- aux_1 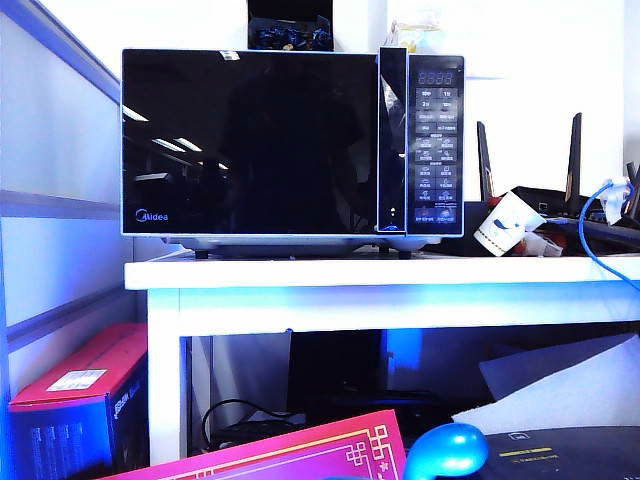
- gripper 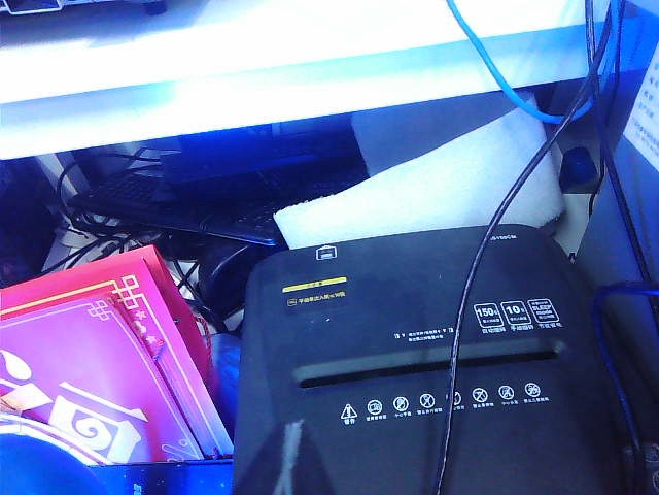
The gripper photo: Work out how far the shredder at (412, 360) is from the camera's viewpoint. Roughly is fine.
40 cm
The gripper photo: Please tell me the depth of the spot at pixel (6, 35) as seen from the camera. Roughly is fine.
37 cm
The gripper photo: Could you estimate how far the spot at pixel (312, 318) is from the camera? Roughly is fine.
44 cm
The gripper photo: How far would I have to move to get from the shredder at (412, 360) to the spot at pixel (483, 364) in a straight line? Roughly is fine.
6 cm
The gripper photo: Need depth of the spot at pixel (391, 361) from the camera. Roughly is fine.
41 cm
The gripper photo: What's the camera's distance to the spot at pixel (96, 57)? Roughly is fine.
37 cm
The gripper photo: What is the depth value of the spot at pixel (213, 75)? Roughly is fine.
41 cm
